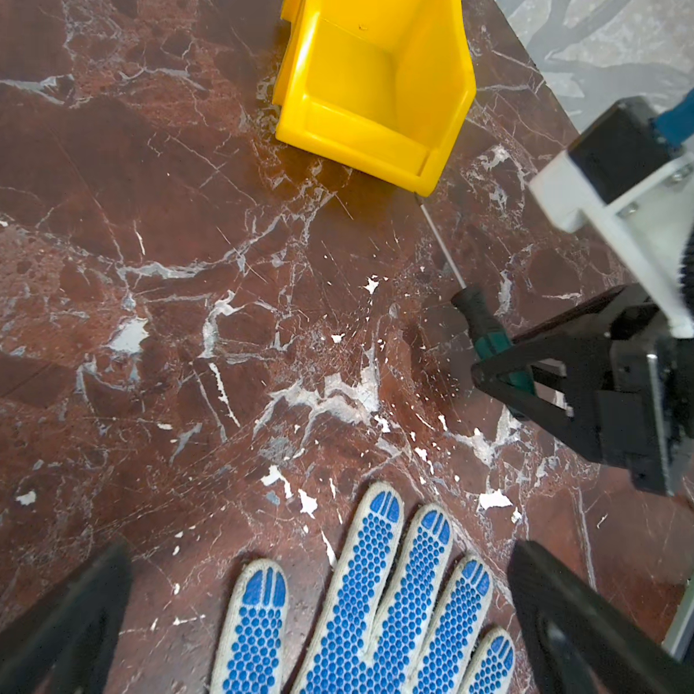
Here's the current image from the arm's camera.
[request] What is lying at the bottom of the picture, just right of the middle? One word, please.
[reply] Glove
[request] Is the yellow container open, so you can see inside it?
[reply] Yes, it's open.
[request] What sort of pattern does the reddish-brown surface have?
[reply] Marble-like pale veins
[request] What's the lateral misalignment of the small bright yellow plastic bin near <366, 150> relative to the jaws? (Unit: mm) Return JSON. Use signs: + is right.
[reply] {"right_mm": 32}
